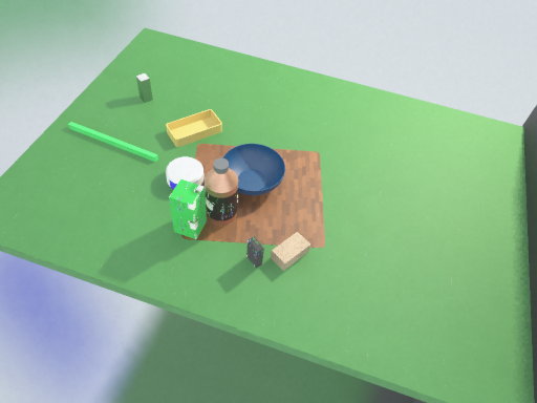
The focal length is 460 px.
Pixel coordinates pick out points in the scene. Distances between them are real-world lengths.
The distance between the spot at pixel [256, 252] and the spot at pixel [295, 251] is 9 centimetres.
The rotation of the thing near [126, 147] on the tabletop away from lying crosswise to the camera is 23 deg.
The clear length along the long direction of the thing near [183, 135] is 12 centimetres.
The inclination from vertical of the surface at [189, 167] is 90 deg.
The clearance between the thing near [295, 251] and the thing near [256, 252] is 2 centimetres.
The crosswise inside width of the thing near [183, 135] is 6 centimetres.
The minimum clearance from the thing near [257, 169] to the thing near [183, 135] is 11 centimetres.
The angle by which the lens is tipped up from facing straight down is 39 deg.
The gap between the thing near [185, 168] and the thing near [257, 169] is 4 centimetres.
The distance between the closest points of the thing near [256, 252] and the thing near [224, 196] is 9 centimetres.
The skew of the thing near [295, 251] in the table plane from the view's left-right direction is 42 deg.
